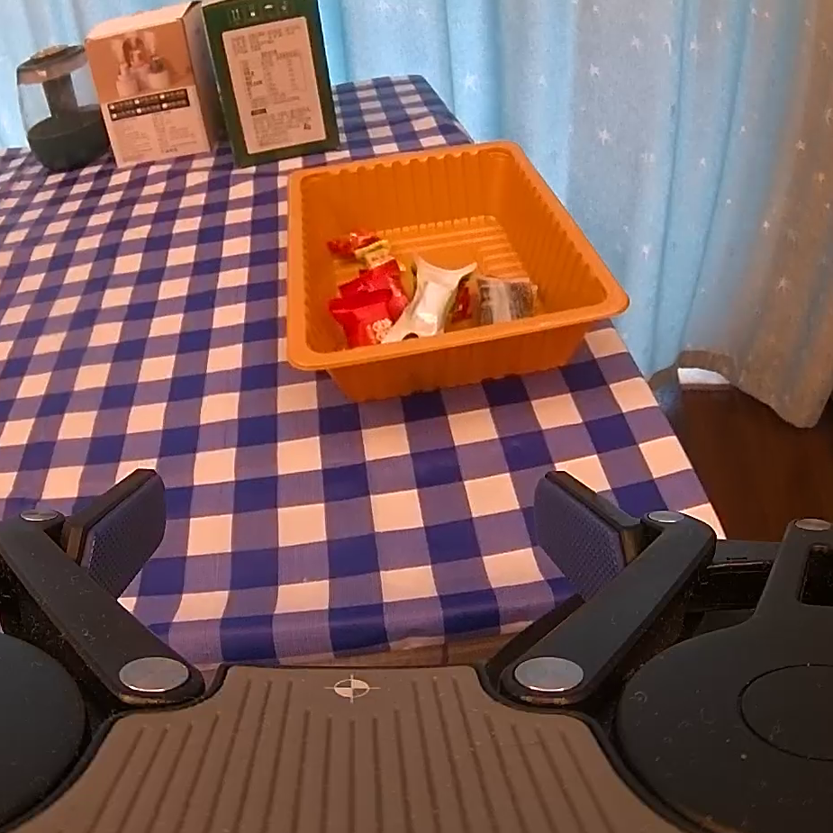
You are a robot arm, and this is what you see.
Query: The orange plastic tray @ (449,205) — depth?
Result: Roughly 62.2 cm.
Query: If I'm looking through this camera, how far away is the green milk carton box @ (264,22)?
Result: Roughly 68.8 cm.
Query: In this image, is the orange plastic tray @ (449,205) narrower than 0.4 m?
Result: Yes.
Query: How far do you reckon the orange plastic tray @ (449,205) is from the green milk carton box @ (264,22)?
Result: Roughly 29.6 cm.
